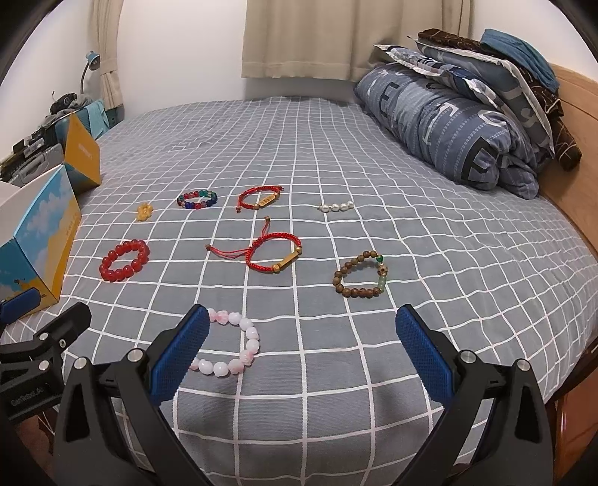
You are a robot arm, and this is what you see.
Locate a gold bar with one point.
=> (x=287, y=260)
the depth at the surface at (x=133, y=99)? In inches, please.
=> 35
How far from the camera would you say the grey white-checked bedspread at (x=336, y=131) is? In inches, please.
=> 30
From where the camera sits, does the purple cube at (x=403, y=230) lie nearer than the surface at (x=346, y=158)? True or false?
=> purple cube not found
the depth at the surface at (x=486, y=293)? In inches, please.
=> 9
